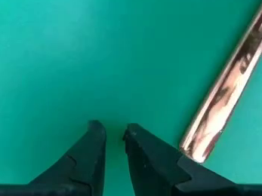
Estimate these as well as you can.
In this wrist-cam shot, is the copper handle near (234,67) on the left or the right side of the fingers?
Right.
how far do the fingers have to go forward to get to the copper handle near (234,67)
Roughly 1.5 centimeters.
